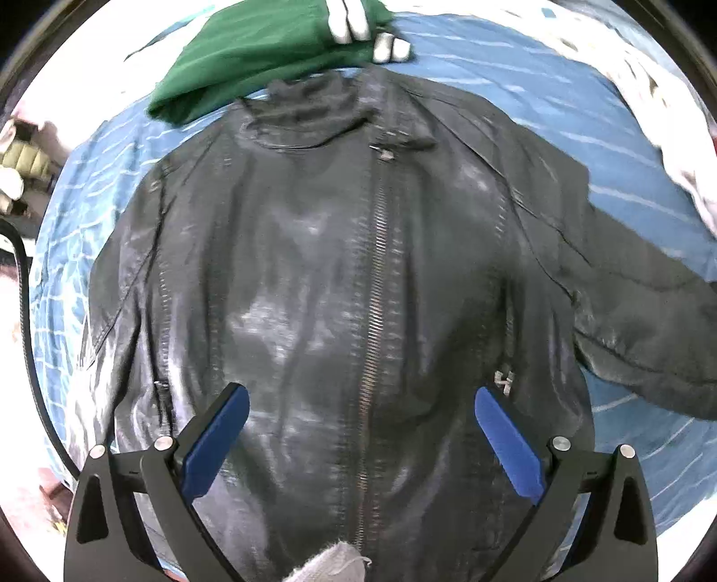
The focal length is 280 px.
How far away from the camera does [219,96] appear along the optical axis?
247 mm

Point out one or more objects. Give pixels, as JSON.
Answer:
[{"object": "blue striped bedsheet", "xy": [560, 108]}, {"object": "black cable", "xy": [27, 323]}, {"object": "black leather jacket", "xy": [323, 278]}]

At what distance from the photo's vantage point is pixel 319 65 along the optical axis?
9.34 inches
